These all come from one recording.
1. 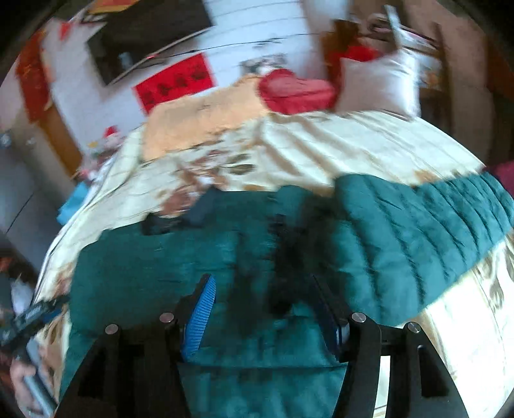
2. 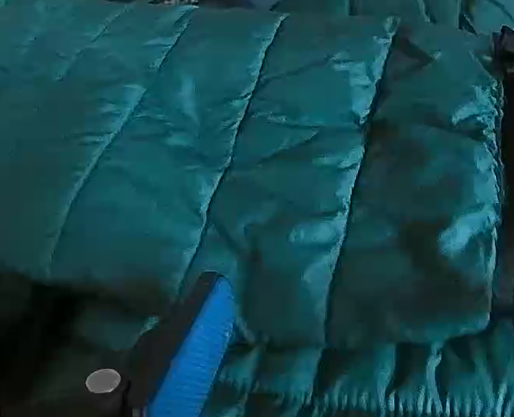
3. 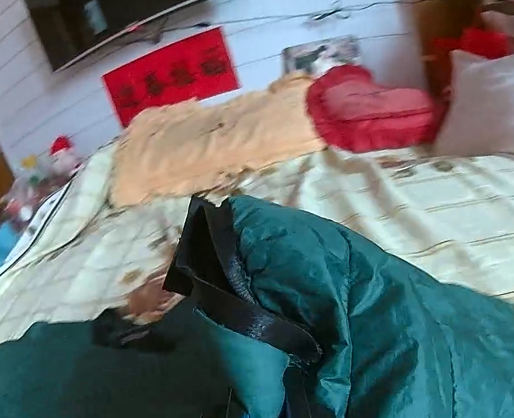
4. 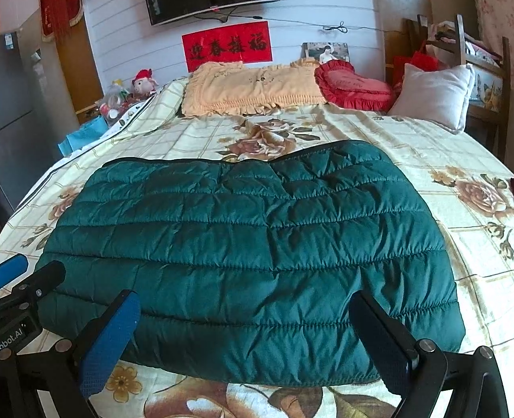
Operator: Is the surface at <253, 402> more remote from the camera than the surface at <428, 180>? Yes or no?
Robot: no
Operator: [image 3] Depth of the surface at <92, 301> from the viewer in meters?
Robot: 0.506 meters
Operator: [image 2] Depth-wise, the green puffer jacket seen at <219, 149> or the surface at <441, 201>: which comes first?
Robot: the surface at <441, 201>
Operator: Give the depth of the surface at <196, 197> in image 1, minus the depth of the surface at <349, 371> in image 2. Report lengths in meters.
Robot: 0.247 meters
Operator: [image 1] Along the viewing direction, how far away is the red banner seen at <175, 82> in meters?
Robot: 0.864 meters
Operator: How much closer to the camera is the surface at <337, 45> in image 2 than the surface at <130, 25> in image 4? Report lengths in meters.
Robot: 0.870 meters
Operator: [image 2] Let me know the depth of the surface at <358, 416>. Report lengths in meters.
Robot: 0.131 meters
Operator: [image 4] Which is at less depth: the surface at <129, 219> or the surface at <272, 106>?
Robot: the surface at <129, 219>
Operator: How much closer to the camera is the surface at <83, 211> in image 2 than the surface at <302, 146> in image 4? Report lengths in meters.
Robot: 0.366 meters
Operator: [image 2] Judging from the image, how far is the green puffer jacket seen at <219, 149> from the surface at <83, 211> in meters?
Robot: 0.055 meters
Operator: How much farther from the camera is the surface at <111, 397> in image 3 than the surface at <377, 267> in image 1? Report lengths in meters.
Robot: 0.130 meters
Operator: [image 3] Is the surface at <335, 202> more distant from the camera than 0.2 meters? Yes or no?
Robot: yes
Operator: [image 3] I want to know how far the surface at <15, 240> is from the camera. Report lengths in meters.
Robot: 1.019 meters
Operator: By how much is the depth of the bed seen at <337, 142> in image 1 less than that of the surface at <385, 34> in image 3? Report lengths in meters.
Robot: 0.659 meters
